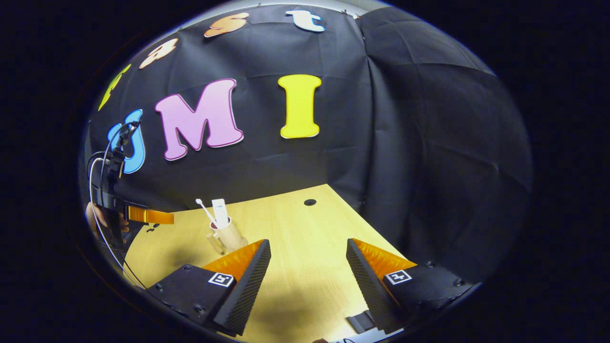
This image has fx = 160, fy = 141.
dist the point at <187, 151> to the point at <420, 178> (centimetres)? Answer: around 95.0 centimetres
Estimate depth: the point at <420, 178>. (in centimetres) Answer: around 49.6 centimetres
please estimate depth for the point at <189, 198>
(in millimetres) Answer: around 583 millimetres
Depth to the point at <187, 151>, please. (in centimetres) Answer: around 47.7 centimetres
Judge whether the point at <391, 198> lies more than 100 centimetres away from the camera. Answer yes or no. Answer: no
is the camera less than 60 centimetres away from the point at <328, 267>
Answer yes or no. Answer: yes
